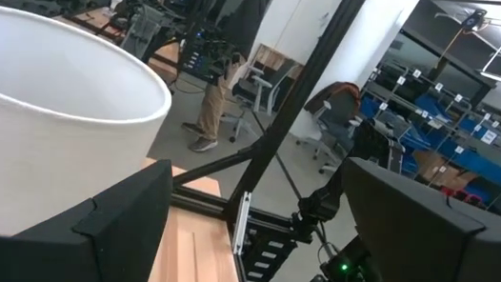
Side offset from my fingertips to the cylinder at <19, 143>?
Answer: My estimate is 0.118 metres left.
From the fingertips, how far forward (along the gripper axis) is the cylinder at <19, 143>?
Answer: 0.043 metres ahead.
